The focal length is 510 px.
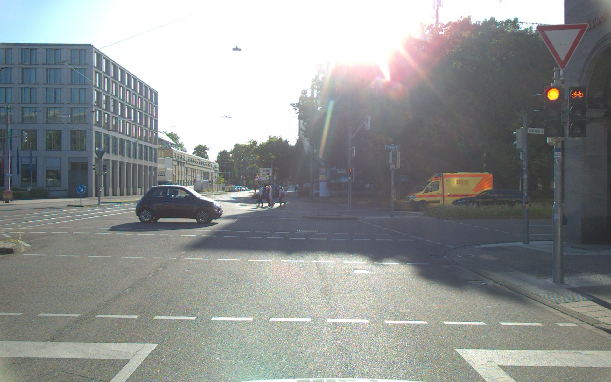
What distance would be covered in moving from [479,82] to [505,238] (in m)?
29.0

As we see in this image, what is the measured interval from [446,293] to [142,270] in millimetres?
5499

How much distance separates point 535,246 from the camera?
44.2ft

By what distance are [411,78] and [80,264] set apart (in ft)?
120

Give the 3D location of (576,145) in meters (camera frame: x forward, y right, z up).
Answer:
(14.08, 7.29, 1.09)

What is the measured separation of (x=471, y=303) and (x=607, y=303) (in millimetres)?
1819

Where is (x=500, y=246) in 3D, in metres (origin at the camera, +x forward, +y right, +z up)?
(14.00, 5.18, -1.52)

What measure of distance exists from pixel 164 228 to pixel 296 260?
30.0 feet

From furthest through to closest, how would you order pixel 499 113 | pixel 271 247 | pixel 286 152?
pixel 286 152, pixel 499 113, pixel 271 247

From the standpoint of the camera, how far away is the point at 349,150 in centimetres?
4073

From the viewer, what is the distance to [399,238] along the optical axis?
16663 millimetres

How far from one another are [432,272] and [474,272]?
0.88 m

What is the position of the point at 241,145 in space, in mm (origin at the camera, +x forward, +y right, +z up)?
(79250, -10674, 6236)

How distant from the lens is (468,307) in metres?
7.03

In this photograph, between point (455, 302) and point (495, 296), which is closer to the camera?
point (455, 302)

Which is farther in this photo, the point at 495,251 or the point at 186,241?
the point at 186,241

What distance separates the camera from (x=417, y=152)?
44926 millimetres

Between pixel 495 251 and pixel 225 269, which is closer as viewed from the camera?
pixel 225 269

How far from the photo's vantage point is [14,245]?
1177 centimetres

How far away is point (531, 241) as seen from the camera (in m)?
15.0

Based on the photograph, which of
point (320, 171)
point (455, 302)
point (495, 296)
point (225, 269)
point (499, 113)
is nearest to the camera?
point (455, 302)

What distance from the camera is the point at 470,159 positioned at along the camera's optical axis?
4997 centimetres

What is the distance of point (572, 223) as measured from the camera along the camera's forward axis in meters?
14.3
